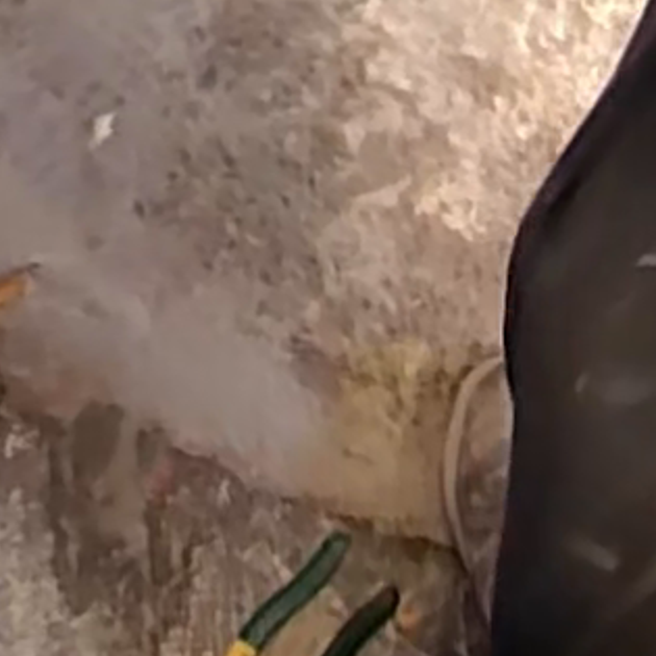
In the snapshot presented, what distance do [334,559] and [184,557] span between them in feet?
0.282

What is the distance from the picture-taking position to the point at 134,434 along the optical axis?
776 millimetres

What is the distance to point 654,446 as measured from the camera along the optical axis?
17.57 inches

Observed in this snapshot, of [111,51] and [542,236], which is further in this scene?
[111,51]

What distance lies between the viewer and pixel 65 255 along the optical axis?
0.780 meters

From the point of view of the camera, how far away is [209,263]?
0.794 metres

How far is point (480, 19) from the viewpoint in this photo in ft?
2.765

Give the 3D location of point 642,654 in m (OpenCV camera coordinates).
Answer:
(0.103, 0.108, 0.460)

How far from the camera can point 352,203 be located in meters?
0.815

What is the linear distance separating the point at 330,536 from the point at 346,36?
11.51 inches

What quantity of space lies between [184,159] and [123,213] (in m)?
0.047

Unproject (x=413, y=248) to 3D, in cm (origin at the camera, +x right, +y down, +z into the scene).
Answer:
(5.0, -4.6, 82.4)

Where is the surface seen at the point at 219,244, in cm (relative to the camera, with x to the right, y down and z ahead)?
(-6.3, -4.8, 79.7)

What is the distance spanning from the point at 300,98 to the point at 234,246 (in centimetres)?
9.5

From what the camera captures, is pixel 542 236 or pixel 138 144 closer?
pixel 542 236

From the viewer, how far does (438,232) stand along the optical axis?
825 mm

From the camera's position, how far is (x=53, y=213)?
780mm

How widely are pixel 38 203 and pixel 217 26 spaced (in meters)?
0.146

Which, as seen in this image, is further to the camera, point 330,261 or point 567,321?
point 330,261

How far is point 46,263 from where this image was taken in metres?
0.779

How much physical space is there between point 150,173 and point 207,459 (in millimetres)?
167
